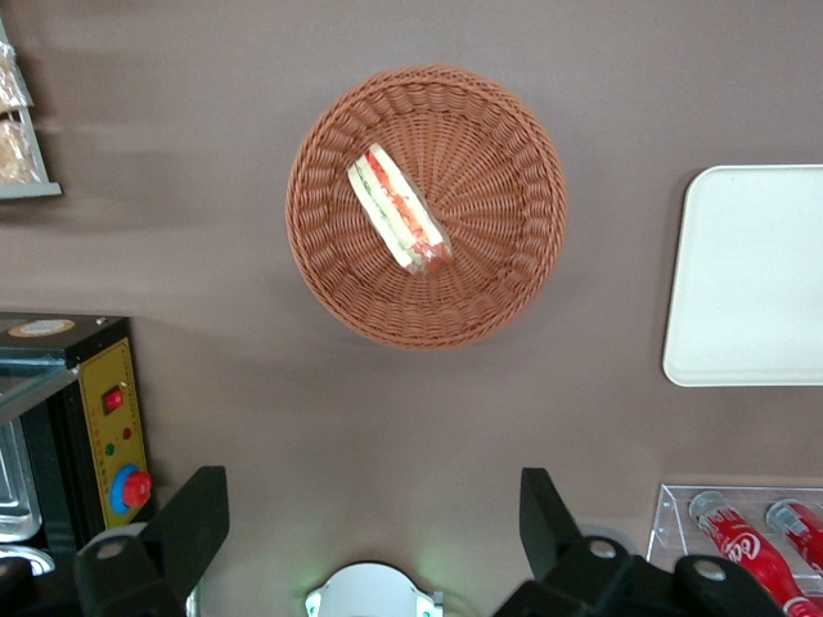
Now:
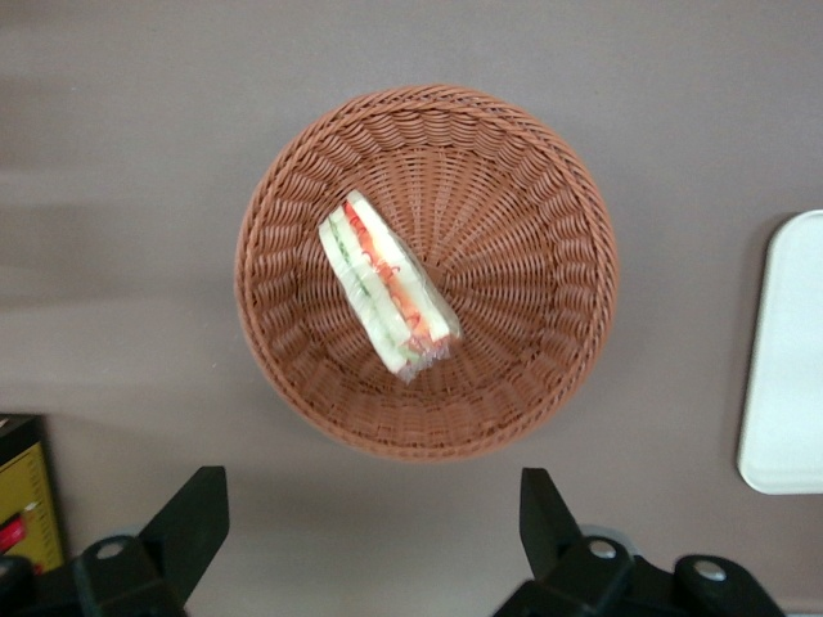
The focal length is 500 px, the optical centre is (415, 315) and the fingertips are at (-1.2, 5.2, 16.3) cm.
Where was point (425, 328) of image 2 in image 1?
[426, 237]
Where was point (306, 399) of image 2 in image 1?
[336, 300]
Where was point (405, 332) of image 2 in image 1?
[412, 239]
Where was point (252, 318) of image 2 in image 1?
[298, 236]
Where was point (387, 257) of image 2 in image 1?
[399, 190]
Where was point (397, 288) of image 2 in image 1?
[406, 211]
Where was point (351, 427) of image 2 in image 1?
[369, 322]
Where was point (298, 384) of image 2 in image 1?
[330, 290]
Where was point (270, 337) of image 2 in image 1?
[310, 253]
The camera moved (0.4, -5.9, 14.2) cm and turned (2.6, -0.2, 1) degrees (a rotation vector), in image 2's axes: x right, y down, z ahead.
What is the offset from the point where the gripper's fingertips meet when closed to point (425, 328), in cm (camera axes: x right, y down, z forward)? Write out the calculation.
In image 1: (426, 237)
Lens distortion: small
With the camera's turn undone = (426, 237) rotated by (-2.6, 0.2, -1) degrees = (427, 260)
Shift in y = 260 - 328 = -68 px
Pixels from centre = 260 - 315 = -55 px
Depth = (focal length × move down - pixels from centre × move ahead) / shift = (500 × (-5.9) - (-55) × 14.2) / (-68) = (-2950 - (-781)) / (-68) = -2169 / (-68) = 31.9 cm
Right of the camera = (x - centre x) × depth / focal length = (425 - 415) × 31.9 / 500 = 0.6 cm
Down from the camera = (y - centre y) × depth / focal length = (328 - 315) × 31.9 / 500 = 0.8 cm
Offset = (right, down, depth) - fingertips = (0.6, 0.8, 31.9) - (-1.2, 5.2, 16.3) = (1.8, -4.4, 15.6) cm
Between the fingers? no
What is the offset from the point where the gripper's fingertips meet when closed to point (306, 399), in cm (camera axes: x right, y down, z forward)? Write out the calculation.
In image 1: (336, 300)
Lens distortion: small
With the camera's turn undone = (336, 300) rotated by (-2.6, 0.2, -1) degrees = (338, 324)
Shift in y = 324 - 399 = -75 px
Pixels from centre = 324 - 315 = 9 px
Depth = (focal length × move down - pixels from centre × move ahead) / shift = (500 × (-5.9) - 9 × 14.2) / (-75) = (-2950 - 127.8) / (-75) = -3077.8 / (-75) = 41.0 cm
Right of the camera = (x - centre x) × depth / focal length = (306 - 415) × 41.0 / 500 = -8.9 cm
Down from the camera = (y - centre y) × depth / focal length = (399 - 315) × 41.0 / 500 = 6.9 cm
Offset = (right, down, depth) - fingertips = (-8.9, 6.9, 41.0) - (-1.2, 5.2, 16.3) = (-7.7, 1.7, 24.7) cm
Between the fingers? no
